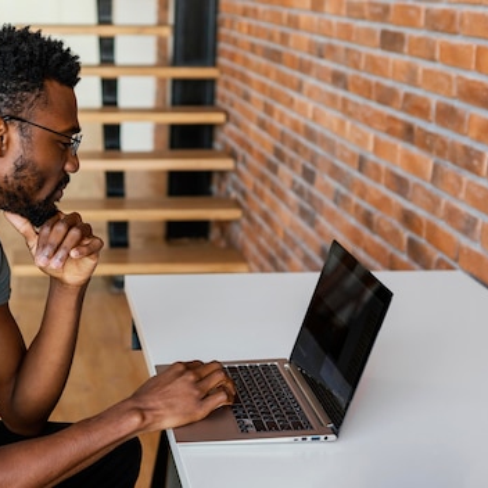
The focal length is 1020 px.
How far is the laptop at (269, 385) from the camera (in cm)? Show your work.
Opposite edges: (351, 254), (178, 444)
Real size: about 33.4 cm
Size in pixels = sqrt((351 - 178)^2 + (444 - 254)^2) = 257 px
Distance = focal length * real size / size in pixels = 1020 * 33.4 / 257 = 132.6 cm
